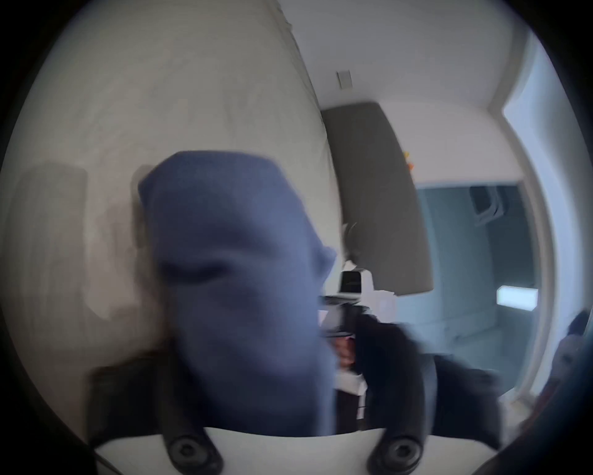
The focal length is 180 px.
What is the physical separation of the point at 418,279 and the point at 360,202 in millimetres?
554

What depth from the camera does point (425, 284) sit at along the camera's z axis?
0.775 meters

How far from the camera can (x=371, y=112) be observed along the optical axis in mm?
1057

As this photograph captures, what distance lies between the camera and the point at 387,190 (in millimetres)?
930

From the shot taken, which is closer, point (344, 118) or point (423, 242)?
point (423, 242)

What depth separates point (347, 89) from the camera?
100.9 cm

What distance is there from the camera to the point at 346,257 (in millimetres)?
890

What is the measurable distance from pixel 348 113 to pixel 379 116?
243mm

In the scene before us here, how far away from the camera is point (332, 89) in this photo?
40.03 inches

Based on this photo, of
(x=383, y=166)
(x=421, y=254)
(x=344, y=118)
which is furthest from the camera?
(x=344, y=118)

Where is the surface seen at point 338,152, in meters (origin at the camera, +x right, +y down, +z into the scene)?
(0.281, -0.578, 1.080)

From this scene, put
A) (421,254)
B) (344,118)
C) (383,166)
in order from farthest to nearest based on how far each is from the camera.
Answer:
(344,118)
(383,166)
(421,254)

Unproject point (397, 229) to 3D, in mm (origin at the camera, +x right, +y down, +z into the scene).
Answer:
(564, -47, 877)

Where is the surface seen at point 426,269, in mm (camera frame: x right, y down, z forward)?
(714, 170, 788)

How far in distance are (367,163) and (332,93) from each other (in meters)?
0.680

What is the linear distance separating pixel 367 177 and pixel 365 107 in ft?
2.240

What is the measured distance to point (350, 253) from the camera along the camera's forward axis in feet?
3.065

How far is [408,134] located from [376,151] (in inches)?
14.33

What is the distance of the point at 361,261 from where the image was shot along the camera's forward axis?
91.8cm

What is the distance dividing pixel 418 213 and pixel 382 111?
0.866 m

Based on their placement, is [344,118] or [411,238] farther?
[344,118]

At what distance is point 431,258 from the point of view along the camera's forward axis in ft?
2.624

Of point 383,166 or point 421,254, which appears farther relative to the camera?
point 383,166
